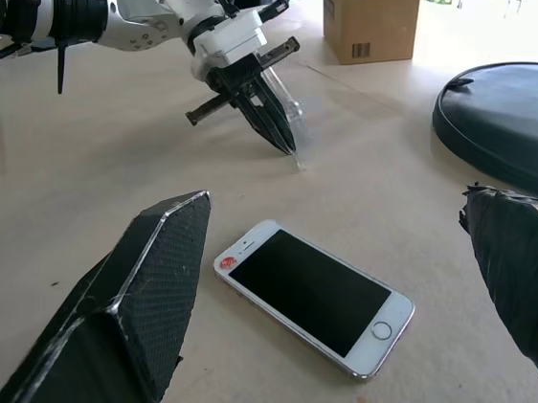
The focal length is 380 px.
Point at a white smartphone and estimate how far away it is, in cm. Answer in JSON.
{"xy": [347, 314], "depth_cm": 21.2}
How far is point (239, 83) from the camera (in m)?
0.315
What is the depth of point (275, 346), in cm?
20.3
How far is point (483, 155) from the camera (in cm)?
30.4
